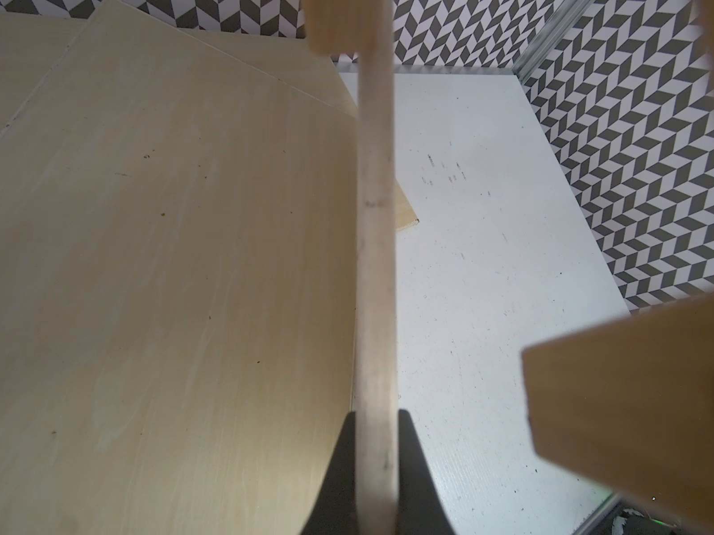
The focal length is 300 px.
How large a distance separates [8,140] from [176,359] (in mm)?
243

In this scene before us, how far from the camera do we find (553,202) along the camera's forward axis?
2.068 ft

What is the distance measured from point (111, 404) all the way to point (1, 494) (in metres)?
0.068

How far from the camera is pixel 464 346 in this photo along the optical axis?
44.3cm

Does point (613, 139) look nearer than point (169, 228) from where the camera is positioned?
No

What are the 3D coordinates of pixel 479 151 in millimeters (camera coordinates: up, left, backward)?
(220, -248, -624)

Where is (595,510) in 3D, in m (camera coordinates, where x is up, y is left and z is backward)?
(-0.316, -0.328, -0.421)

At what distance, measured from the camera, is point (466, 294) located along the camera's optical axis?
18.82 inches

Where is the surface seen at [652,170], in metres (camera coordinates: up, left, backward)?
(0.171, -0.553, -0.589)

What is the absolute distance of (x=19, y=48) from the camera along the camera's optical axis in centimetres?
30.2

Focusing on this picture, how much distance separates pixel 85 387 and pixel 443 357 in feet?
1.269

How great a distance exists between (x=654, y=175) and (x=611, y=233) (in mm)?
121

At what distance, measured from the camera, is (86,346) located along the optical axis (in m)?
0.219

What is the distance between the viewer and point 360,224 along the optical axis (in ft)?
0.236

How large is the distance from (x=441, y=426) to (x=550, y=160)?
587 mm

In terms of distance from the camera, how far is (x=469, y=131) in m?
0.636

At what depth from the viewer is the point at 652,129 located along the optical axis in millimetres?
577

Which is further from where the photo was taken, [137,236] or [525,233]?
[525,233]

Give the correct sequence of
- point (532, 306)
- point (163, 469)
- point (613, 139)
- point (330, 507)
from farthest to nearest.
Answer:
point (613, 139), point (532, 306), point (163, 469), point (330, 507)

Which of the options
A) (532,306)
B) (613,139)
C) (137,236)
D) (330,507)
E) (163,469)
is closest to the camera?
(330,507)

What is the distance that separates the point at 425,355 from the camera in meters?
0.414

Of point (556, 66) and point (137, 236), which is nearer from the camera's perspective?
point (137, 236)

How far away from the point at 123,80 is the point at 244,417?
354 millimetres
